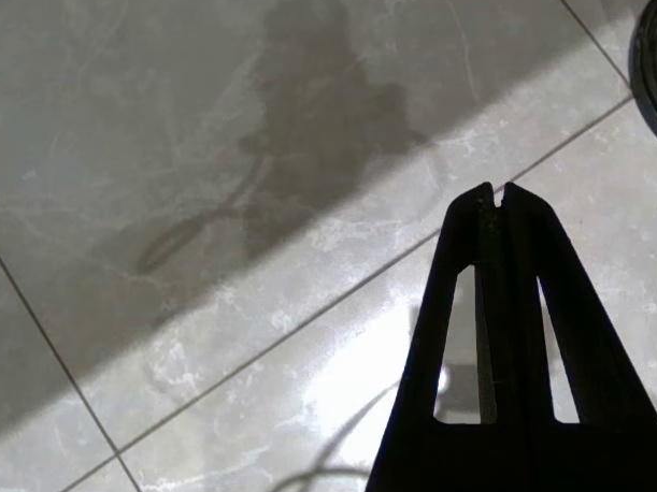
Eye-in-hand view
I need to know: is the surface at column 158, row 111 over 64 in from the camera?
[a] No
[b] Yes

a

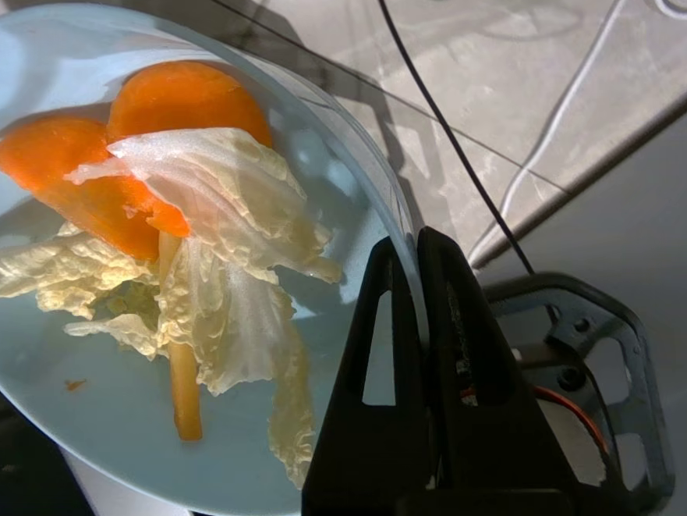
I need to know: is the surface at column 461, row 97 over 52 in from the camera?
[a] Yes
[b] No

b

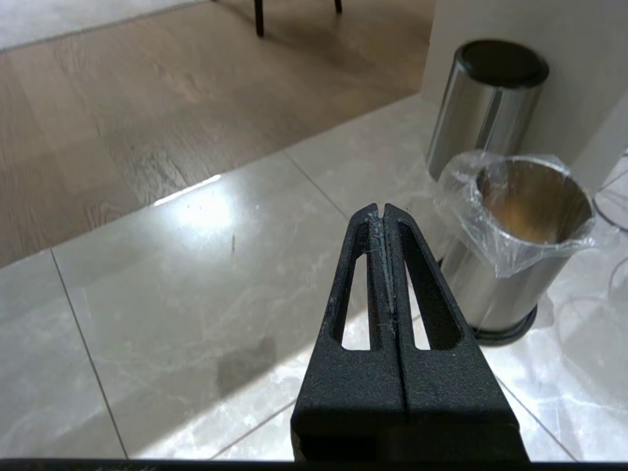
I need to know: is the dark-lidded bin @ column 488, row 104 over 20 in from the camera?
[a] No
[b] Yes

b

